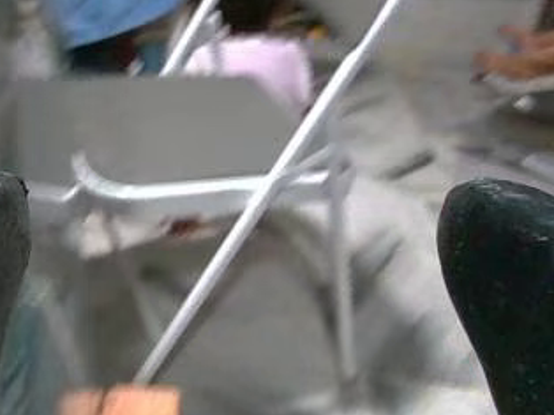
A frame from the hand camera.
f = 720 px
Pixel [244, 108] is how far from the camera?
41.6 in
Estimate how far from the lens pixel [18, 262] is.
3.8 in
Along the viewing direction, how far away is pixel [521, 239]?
3.4 in
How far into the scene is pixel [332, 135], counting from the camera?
35.4 in
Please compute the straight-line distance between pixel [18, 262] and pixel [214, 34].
44.2 in
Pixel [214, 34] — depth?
46.3 in
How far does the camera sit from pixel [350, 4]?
34.9 in
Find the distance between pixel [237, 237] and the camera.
35.8 in
